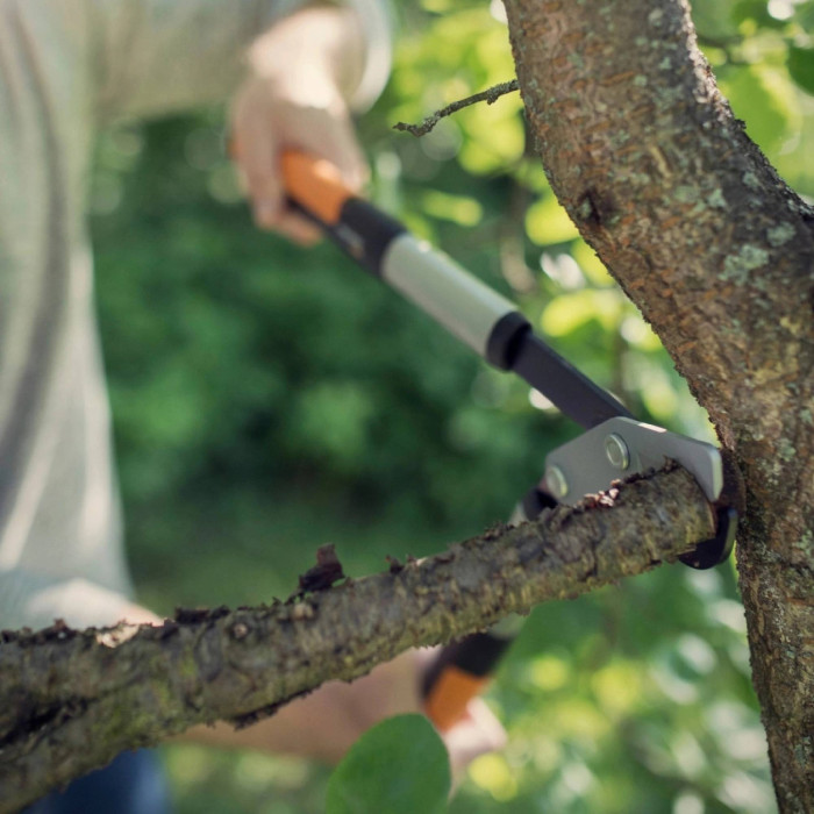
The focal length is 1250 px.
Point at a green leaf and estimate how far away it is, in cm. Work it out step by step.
Location: (392, 771)
Edge pixels: (328, 797), (445, 750)
Apparent size = sqrt((445 - 328)^2 + (797 - 750)^2) = 126 px
Actual size: about 6.4 cm
Distance from the camera = focal length * actual size / apparent size = 1250 * 6.4 / 126 = 63.5 cm
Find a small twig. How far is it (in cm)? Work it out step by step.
Location: (458, 106)
Edge pixels: (394, 129), (516, 83)
Apparent size = sqrt((516 - 394)^2 + (129 - 83)^2) = 130 px
Actual size: about 6.9 cm
Distance from the camera = focal length * actual size / apparent size = 1250 * 6.9 / 130 = 66.3 cm
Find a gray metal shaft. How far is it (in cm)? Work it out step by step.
Location: (444, 291)
Edge pixels: (387, 248), (492, 327)
Apparent size = sqrt((492 - 387)^2 + (327 - 248)^2) = 131 px
Actual size: about 9.5 cm
Distance from the camera = focal length * actual size / apparent size = 1250 * 9.5 / 131 = 90.6 cm
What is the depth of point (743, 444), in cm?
64.3
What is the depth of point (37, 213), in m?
1.02
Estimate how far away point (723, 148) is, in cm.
62.6
